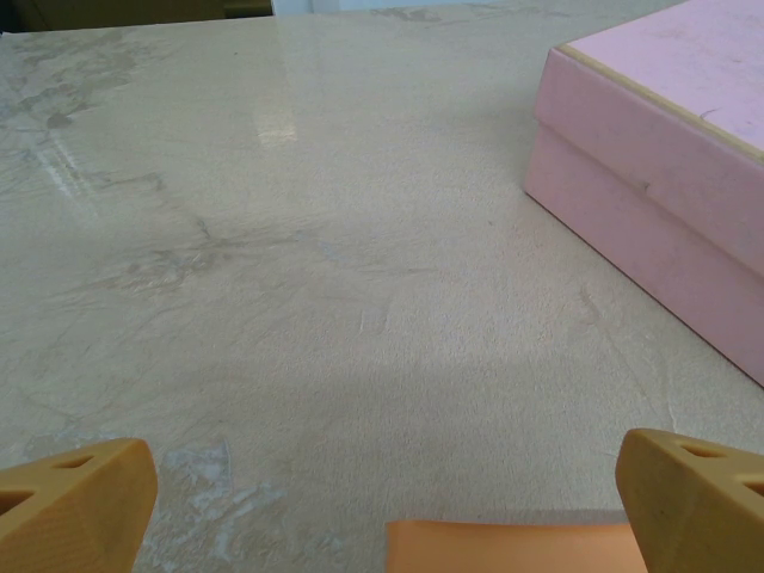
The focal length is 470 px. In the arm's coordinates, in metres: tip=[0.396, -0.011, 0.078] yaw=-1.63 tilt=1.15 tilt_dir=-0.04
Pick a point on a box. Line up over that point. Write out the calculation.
Box: at (648, 158)
Going straight down, the gripper lands at: (387, 526)
Offset right in the image ≈ 0.094 m
Offset up in the image ≈ 0.104 m
Image right, in the arm's axes = (cos(yaw), sin(yaw)) = (cos(-1.63), sin(-1.63)) = (-0.059, -0.998)
Image up, in the arm's axes = (-sin(yaw), cos(yaw)) = (0.998, -0.059)
Move = offset right × image right + offset up × image up = 0.094 × (-0.059, -0.998) + 0.104 × (0.998, -0.059) = (0.098, -0.100) m
Goal = tip + move = (0.396, -0.011) + (0.098, -0.100) = (0.494, -0.111) m
Length of the move = √(0.098² + (-0.100)²) = 0.140 m
Lined up already (within 0.02 m)? 0.140 ≥ 0.02, so no
